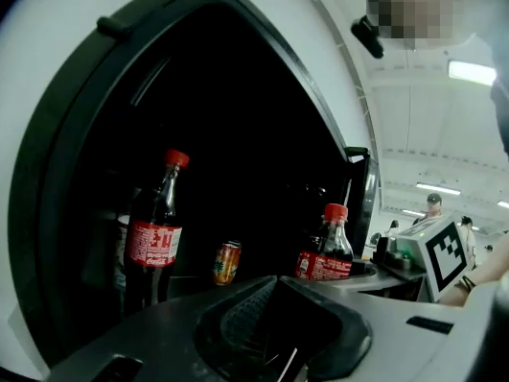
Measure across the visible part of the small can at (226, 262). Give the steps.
Real size ≈ 5.6 cm
Edge pixels: (214, 260), (237, 265)
Size in the image = sqrt((237 - 214)^2 + (265 - 260)^2) = 24 px
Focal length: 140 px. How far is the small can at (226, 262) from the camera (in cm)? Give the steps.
Distance = focal length * real size / size in the image = 140 * 5.6 / 24 = 32.7 cm
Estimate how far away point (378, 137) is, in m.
2.023
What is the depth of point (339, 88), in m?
1.071
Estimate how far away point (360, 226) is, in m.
0.248
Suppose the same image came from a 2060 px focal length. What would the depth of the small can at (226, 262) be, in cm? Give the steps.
Distance = focal length * real size / size in the image = 2060 * 5.6 / 24 = 480.7 cm
